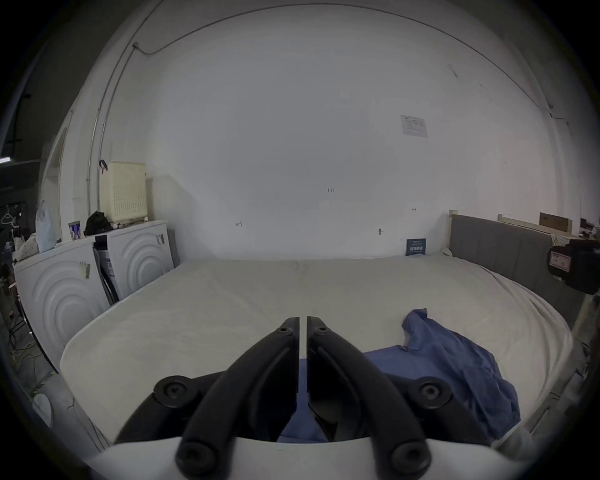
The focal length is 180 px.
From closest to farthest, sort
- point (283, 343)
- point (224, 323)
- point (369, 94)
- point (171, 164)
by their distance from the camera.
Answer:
point (283, 343) < point (224, 323) < point (369, 94) < point (171, 164)

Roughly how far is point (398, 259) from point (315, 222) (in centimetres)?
61.8

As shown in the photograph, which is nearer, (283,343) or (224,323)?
(283,343)

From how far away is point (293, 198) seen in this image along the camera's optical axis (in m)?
1.151

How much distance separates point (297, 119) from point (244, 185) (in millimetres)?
591

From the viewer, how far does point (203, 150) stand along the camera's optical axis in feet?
3.635

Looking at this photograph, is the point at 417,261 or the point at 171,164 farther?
the point at 171,164

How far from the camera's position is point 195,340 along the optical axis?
423mm

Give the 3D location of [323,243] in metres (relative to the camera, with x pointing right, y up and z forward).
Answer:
(0.157, -0.020, 1.198)

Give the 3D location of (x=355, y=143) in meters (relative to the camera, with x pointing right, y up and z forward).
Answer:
(0.368, 0.646, 1.040)

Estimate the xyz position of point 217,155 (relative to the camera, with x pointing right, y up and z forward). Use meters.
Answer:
(-0.608, 0.620, 1.114)

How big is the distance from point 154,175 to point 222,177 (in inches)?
29.95

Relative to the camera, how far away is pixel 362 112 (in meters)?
0.980

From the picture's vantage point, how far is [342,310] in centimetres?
58.9

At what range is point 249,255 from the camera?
1256 millimetres

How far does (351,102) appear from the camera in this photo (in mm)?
967

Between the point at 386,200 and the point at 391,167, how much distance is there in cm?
23.8

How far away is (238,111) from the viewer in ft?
3.369

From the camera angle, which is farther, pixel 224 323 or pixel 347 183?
pixel 347 183

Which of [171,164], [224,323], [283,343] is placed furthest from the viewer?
[171,164]

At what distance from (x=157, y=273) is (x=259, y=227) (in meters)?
0.840

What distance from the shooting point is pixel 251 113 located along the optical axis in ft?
3.379

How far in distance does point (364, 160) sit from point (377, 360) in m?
1.120
